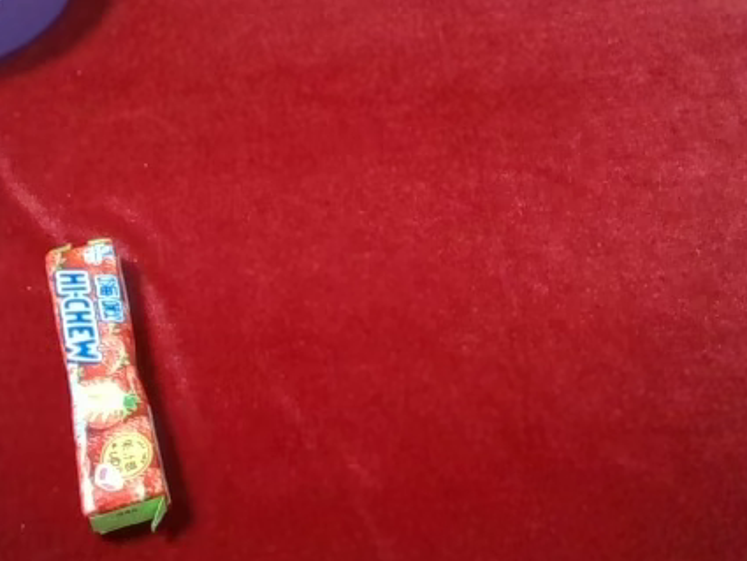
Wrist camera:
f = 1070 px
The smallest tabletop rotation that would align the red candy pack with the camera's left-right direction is 72 deg.
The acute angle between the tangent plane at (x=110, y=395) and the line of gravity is 89 deg.
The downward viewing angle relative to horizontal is 53 deg.
